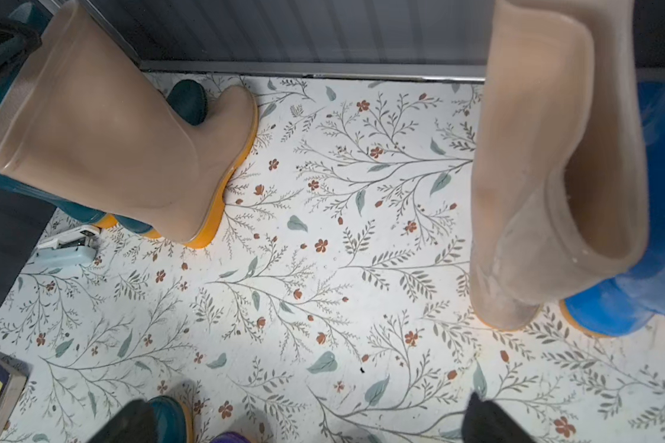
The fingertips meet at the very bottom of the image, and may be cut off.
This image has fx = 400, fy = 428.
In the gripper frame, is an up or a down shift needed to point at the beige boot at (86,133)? Move the gripper down.
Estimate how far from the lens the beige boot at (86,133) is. Somewhere near 38.0cm.
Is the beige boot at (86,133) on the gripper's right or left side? Left, I think.
